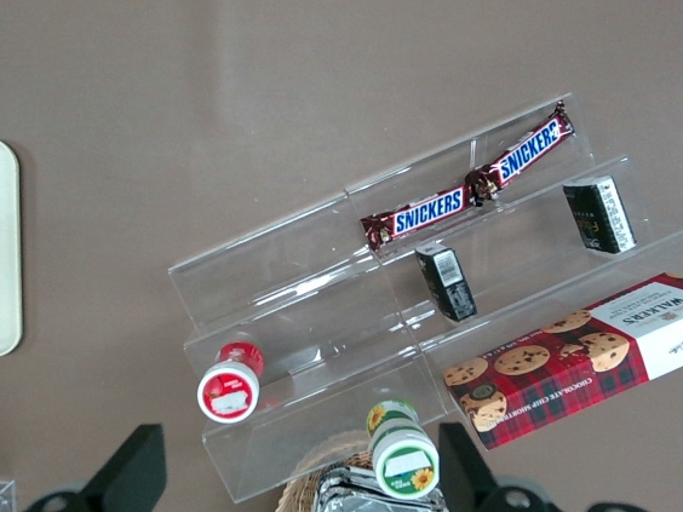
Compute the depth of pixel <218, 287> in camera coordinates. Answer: around 58 cm
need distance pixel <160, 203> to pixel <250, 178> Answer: around 11 cm
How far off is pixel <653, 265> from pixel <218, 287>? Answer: around 51 cm
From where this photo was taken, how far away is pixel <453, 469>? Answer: around 12 cm
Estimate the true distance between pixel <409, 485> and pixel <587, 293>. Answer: around 31 cm
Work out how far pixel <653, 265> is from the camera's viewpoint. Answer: around 56 cm
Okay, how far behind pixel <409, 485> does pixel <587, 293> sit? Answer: around 18 cm
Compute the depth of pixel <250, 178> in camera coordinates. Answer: around 57 cm
